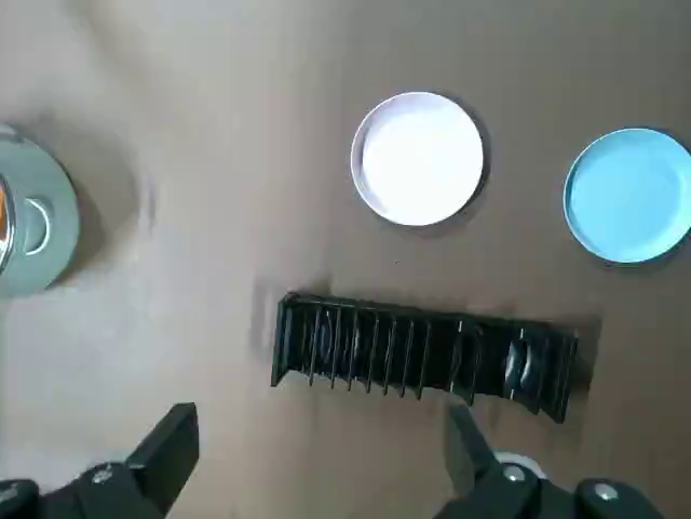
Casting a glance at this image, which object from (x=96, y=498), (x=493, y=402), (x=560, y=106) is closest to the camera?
(x=96, y=498)

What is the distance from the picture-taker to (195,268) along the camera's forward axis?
2.100ft

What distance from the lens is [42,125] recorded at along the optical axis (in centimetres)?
63.1

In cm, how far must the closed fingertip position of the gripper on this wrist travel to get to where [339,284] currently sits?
47.5

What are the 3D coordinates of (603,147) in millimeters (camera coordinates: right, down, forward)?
(364, -162, 589)

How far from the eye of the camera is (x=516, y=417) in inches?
24.97

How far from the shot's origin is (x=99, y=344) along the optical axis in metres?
0.660

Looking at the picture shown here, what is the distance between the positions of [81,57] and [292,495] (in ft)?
2.453

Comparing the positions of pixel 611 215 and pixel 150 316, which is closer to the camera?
pixel 611 215

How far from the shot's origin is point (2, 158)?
0.546m

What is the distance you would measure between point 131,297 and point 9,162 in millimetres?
240

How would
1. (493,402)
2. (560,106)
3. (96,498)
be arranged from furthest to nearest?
(493,402), (560,106), (96,498)

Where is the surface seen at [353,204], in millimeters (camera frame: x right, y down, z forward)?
(10, -83, 618)

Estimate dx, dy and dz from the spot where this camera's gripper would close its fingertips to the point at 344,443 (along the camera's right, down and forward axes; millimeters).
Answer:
(5, 232, 498)

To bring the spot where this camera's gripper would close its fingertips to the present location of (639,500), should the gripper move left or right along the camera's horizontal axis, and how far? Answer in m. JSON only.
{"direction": "right", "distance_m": 0.070}

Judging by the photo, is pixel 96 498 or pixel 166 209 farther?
pixel 166 209

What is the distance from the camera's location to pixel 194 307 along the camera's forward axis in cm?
64.6

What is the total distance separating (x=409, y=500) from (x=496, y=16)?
73.3 centimetres

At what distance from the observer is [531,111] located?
59.2 cm

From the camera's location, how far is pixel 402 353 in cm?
60.5

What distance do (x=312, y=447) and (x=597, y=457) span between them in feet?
1.436

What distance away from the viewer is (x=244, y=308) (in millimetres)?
642

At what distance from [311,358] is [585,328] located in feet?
1.342

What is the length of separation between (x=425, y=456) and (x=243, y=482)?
0.969 ft

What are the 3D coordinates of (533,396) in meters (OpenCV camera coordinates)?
(0.261, 0.188, 0.579)

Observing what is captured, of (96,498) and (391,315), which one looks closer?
(96,498)

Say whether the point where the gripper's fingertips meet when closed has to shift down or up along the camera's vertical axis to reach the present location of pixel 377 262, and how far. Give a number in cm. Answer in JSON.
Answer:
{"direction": "up", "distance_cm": 5.3}
